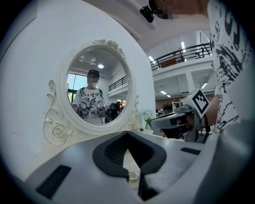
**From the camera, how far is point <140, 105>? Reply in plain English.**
Its depth is about 58 centimetres.

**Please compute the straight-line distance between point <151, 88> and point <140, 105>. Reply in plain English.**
Best guess: 47 centimetres.

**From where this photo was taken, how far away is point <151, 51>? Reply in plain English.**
It's roughly 340 centimetres from the lens.

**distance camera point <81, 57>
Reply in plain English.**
Looks like 28 centimetres.

